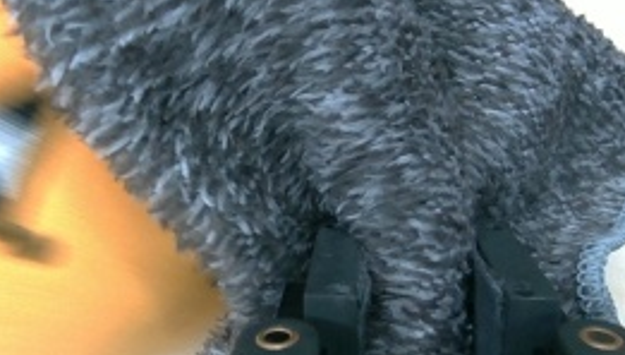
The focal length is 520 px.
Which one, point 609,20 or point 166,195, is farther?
point 609,20

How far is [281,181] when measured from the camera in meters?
0.09

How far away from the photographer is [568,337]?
0.07 meters

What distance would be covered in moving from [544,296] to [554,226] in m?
0.04

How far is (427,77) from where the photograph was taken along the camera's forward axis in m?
0.09

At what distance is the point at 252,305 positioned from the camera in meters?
0.08

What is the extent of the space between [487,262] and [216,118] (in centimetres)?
4.8

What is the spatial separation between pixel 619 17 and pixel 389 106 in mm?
146

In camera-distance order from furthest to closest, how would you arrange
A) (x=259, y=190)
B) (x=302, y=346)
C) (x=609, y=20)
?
(x=609, y=20)
(x=259, y=190)
(x=302, y=346)

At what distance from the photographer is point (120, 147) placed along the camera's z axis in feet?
0.27

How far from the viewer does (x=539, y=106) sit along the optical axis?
100mm

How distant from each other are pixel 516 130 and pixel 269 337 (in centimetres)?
6.1

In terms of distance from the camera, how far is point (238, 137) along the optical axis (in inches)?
3.39

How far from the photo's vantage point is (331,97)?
0.09 meters

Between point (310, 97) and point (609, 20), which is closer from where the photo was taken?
point (310, 97)

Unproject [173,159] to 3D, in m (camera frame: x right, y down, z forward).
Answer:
(-0.021, -0.003, 0.082)

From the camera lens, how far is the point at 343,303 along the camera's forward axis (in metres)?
0.07

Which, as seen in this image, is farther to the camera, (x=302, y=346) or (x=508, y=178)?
(x=508, y=178)

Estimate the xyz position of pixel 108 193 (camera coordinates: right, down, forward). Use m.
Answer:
(-0.036, 0.003, 0.098)

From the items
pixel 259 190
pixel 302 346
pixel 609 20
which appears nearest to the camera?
pixel 302 346

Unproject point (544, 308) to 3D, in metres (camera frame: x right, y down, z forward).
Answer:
(0.033, 0.018, 0.069)
